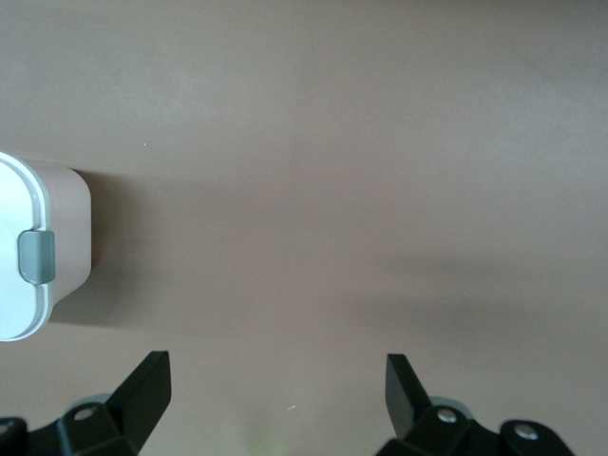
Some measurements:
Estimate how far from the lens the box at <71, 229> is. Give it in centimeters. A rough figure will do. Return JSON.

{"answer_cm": 50}

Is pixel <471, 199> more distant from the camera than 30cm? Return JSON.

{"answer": true}

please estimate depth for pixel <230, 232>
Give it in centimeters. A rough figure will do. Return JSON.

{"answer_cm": 58}

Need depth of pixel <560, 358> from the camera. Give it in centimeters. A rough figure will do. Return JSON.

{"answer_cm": 61}

